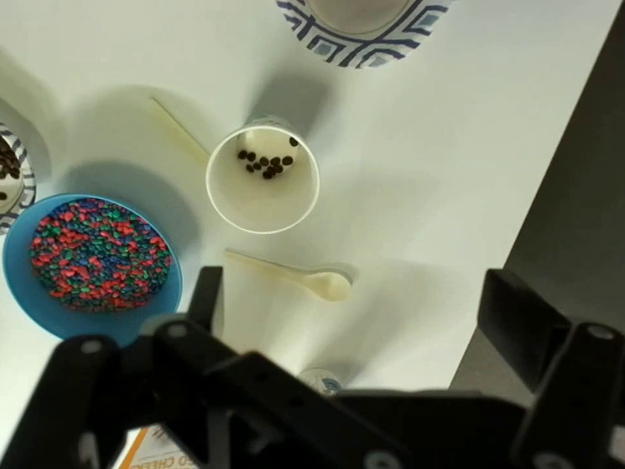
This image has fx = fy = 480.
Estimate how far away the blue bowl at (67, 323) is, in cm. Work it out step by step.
True size ≈ 17.3 cm
Edges: (3, 257), (181, 280)
Size in pixels = √((181 − 3)² + (280 − 257)²) = 179 px
Distance from the camera = focal length × true size ÷ size in pixels = 480 × 17.3 ÷ 179 = 46.4 cm
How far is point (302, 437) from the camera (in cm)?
7.5
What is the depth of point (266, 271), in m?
0.530
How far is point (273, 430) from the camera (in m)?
0.080
